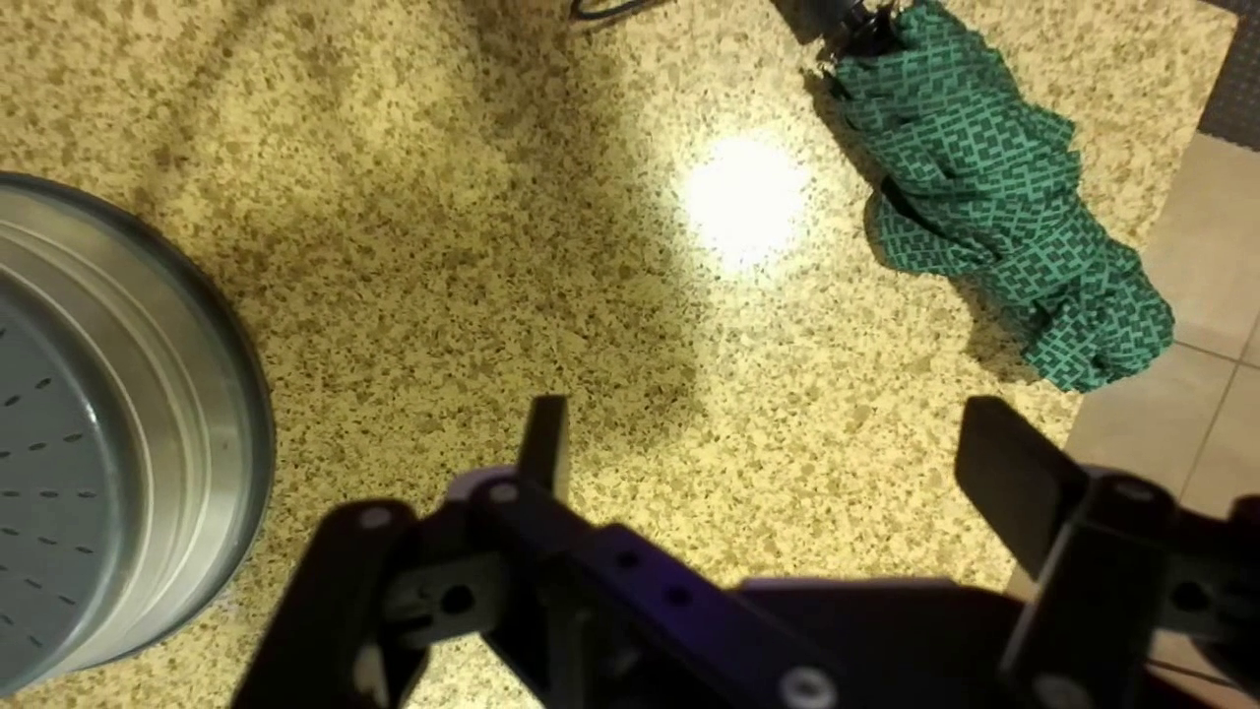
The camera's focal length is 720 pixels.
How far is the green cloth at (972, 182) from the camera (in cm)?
34.2
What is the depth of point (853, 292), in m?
0.38
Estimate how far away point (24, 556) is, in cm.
30.0
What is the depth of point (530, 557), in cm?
9.9
